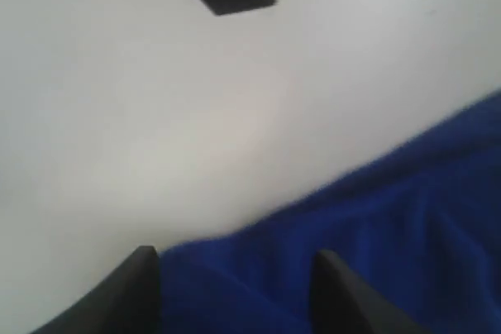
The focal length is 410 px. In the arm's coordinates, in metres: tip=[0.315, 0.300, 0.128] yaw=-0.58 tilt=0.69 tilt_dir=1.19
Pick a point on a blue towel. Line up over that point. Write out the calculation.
Blue towel: at (360, 264)
Where the gripper would land: (264, 295)
Offset right in the image ≈ 0.056 m
Offset up in the image ≈ 0.017 m
Image right, in the arm's axes = (cos(yaw), sin(yaw)) = (cos(-0.58), sin(-0.58)) = (0.836, -0.548)
Image up, in the arm's axes = (-sin(yaw), cos(yaw)) = (0.548, 0.836)
Move = offset right * image right + offset up * image up = 0.056 * (0.836, -0.548) + 0.017 * (0.548, 0.836) = (0.056, -0.016) m
Target = tip + move = (0.315, 0.300) + (0.056, -0.016) = (0.371, 0.284) m
Length of the move = sqrt(0.056^2 + (-0.016)^2) = 0.058 m
Lined up to begin with (within 0.02 m)? 0.058 >= 0.02, so no
